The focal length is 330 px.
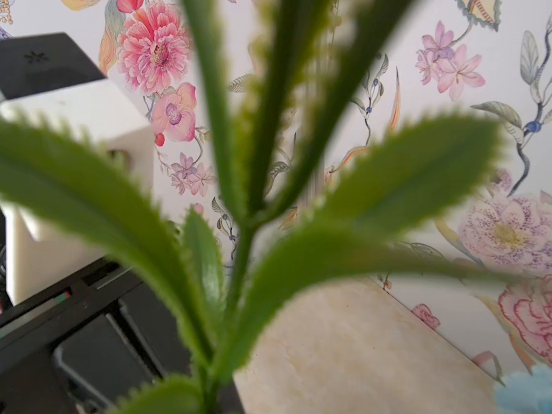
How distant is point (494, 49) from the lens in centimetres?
43.6

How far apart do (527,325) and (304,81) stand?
22.96 inches

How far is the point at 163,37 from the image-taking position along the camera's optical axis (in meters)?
0.497

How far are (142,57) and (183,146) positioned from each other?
0.160 meters

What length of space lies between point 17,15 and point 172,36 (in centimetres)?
22.1

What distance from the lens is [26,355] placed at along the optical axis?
8.9cm

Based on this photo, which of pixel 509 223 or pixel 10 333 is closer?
pixel 10 333

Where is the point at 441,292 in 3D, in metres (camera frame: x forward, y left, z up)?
(0.611, -0.260, -0.130)

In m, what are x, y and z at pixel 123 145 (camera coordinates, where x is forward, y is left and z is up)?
(0.074, 0.037, 0.014)

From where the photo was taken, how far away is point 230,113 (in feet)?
0.227

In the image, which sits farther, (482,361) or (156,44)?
(482,361)

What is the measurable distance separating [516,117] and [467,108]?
5.1 centimetres

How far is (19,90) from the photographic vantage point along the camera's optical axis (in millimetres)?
64

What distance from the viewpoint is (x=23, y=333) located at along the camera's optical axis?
9.3cm

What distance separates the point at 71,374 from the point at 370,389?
1.818 feet

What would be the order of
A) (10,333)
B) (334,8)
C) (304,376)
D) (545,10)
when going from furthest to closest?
(304,376), (545,10), (10,333), (334,8)

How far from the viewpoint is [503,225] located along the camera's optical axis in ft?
1.628

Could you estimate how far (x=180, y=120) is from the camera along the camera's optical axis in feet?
1.859

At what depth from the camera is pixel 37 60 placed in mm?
71

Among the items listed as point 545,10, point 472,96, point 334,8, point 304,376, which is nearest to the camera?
point 334,8

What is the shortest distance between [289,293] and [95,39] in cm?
52.7

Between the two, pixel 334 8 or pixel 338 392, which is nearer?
pixel 334 8

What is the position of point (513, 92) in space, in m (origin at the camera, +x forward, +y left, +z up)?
(0.436, -0.260, 0.121)
